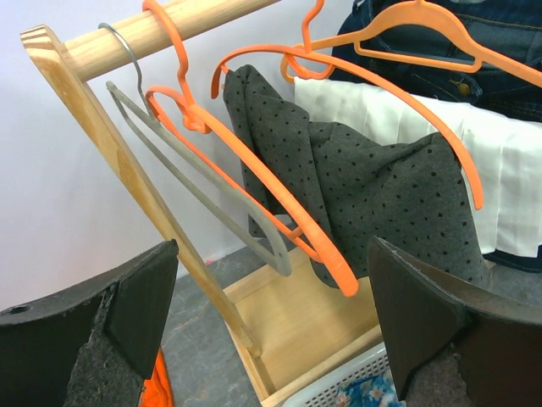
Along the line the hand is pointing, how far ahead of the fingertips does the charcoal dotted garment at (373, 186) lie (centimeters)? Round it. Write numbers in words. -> Seventeen centimetres.
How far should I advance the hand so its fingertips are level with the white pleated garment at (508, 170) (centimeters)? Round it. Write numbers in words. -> Twenty centimetres.
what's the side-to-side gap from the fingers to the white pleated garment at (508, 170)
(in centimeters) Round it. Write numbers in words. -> Right: twenty-eight centimetres.
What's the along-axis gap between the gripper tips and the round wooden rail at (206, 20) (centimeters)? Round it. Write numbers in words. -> Nineteen centimetres.
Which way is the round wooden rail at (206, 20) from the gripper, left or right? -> Left.
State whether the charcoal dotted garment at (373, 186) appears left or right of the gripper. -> Right.
